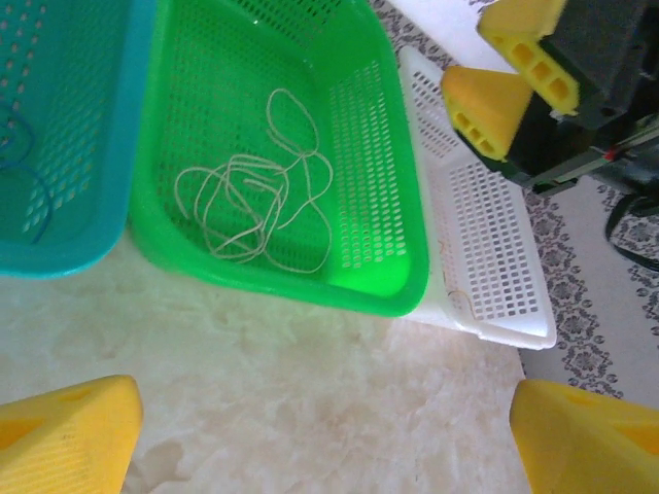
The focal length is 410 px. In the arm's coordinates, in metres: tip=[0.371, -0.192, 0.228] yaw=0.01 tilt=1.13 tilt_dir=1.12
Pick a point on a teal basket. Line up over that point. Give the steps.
Teal basket: pixel (93, 252)
Spot straight below the gripper: (69, 435)
Offset right in the image ≈ -0.036 m, after correcting for the viewing angle (in raw pixels, the point is right of the landing spot)
Offset up in the image ≈ 0.065 m
Image right, in the arm's axes = (cos(yaw), sin(yaw)) = (cos(0.01), sin(0.01)) = (1.000, 0.010)
Image up, in the arm's axes = (-sin(yaw), cos(yaw)) = (-0.010, 1.000)
Move = offset right · image right + offset up · image up = -0.036 · (1.000, 0.010) + 0.065 · (-0.010, 1.000) = (-0.037, 0.065) m
New position = tip + move = (0.371, -0.192) + (-0.037, 0.065) = (0.334, -0.127) m
Length of the move = √((-0.037)² + 0.065²) = 0.075 m
Already lined up (within 0.02 m)? 0.075 ≥ 0.02, so no
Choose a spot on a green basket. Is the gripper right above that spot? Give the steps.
Green basket: pixel (391, 298)
Spot straight below the gripper: (69, 435)
Offset right in the image ≈ 0.177 m
Offset up in the image ≈ 0.105 m
Image right, in the arm's axes = (cos(yaw), sin(yaw)) = (cos(0.01), sin(0.01)) = (1.000, 0.010)
Image up, in the arm's axes = (-sin(yaw), cos(yaw)) = (-0.010, 1.000)
Move = offset right · image right + offset up · image up = 0.177 · (1.000, 0.010) + 0.105 · (-0.010, 1.000) = (0.176, 0.107) m
New position = tip + move = (0.371, -0.192) + (0.176, 0.107) = (0.547, -0.085) m
Length of the move = √(0.176² + 0.107²) = 0.206 m
Lined up (within 0.02 m)? 0.206 ≥ 0.02, so no
